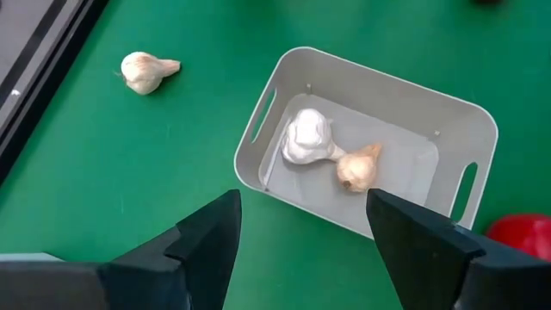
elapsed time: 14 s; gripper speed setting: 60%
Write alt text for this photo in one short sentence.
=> A robot gripper hovers near a grey bin holding two garlic bulbs, with another bulb lying outside it.
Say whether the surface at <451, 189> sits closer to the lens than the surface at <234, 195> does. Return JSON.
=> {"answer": false}
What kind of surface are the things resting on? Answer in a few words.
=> A flat green surface.
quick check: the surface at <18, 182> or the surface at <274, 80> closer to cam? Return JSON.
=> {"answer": "surface at <274, 80>"}
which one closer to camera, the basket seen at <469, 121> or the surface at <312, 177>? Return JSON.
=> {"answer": "basket seen at <469, 121>"}
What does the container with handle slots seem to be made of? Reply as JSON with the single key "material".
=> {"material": "plastic"}
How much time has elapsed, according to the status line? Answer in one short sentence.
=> The elapsed time is 14 seconds.
